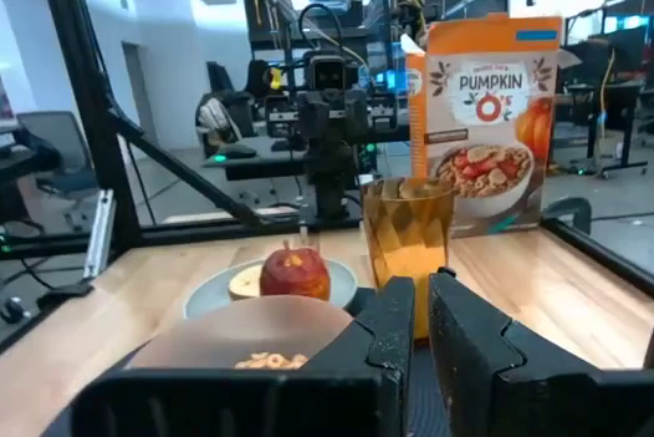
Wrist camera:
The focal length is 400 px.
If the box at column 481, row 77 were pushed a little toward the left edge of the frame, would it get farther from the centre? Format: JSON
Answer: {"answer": "no"}
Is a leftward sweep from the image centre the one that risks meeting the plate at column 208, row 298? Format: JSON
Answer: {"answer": "yes"}
